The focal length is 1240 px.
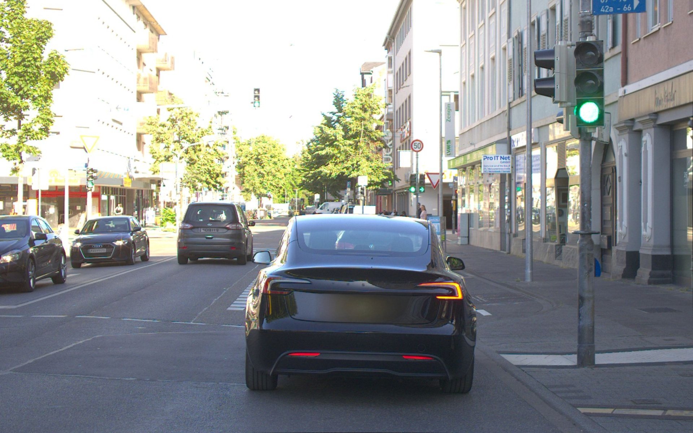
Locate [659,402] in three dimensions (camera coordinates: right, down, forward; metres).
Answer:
(2.52, 1.51, 9.89)

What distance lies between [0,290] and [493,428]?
15150 mm

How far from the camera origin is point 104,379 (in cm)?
1097

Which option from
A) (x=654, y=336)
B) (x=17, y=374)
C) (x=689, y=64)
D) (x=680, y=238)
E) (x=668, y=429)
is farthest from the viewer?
(x=680, y=238)

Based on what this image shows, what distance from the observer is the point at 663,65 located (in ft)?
77.6

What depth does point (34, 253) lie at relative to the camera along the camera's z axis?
74.3ft

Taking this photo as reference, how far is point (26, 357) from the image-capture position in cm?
1262

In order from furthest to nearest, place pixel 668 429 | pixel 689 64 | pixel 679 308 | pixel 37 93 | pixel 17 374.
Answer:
pixel 37 93 → pixel 689 64 → pixel 679 308 → pixel 17 374 → pixel 668 429

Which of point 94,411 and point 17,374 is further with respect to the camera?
point 17,374

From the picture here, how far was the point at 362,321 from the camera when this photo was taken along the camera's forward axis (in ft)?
29.4

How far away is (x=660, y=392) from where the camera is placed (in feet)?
34.2

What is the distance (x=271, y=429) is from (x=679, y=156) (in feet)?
54.2

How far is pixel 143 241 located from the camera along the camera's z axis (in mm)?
34923

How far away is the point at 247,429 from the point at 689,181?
16.6m

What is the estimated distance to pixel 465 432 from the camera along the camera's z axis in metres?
8.60

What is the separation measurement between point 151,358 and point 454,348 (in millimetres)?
4364

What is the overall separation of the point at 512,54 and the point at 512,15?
134 centimetres

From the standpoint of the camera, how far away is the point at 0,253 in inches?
878

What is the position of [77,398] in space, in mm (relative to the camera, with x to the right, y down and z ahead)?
(-2151, 1497, 9977)

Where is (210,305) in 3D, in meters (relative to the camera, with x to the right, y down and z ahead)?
(-2.14, 1.47, 19.77)

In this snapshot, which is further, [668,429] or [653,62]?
[653,62]

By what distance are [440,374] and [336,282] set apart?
39.7 inches
